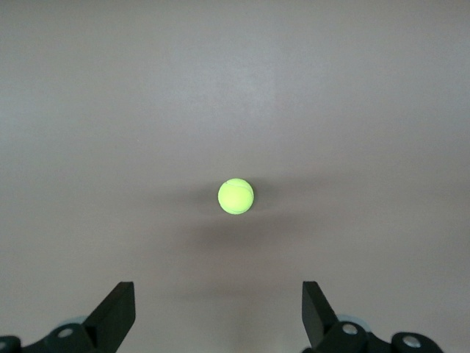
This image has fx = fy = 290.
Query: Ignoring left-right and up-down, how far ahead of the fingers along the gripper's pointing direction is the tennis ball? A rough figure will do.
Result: Approximately 12 inches.
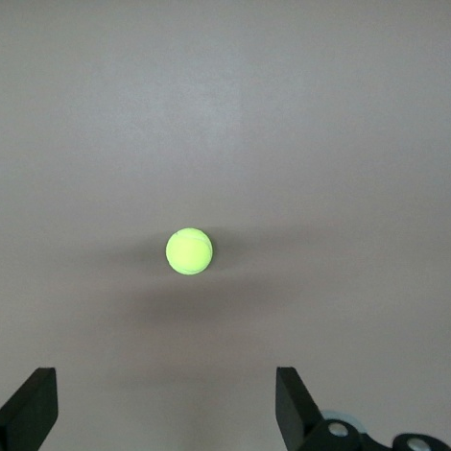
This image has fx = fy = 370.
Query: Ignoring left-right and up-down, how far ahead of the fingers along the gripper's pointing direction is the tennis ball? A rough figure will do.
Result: Approximately 13 inches.
